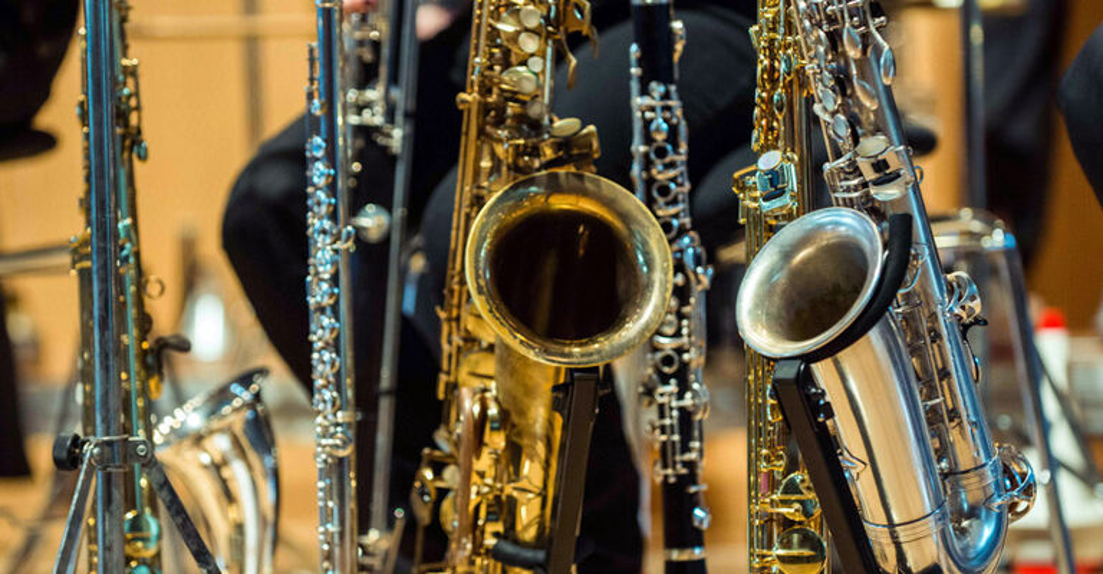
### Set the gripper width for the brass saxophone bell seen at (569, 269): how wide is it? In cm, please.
About 15.0 centimetres

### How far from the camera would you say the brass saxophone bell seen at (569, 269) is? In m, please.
About 1.399 metres

